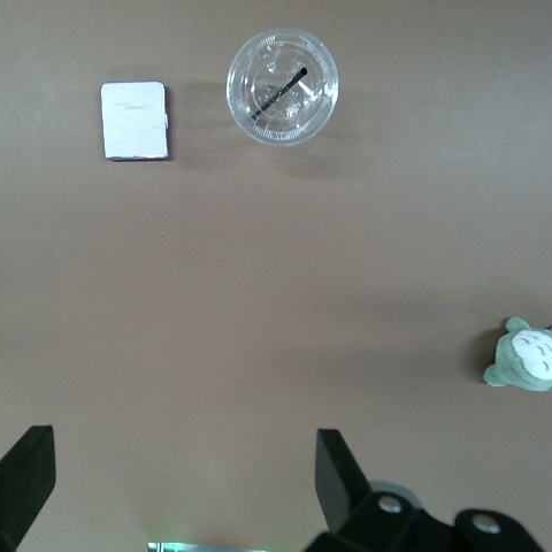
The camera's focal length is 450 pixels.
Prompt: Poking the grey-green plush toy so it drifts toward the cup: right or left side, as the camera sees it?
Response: right

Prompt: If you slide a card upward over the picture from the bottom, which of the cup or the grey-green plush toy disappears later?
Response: the cup

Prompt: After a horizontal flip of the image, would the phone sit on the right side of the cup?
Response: yes

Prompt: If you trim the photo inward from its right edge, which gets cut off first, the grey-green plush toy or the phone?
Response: the grey-green plush toy

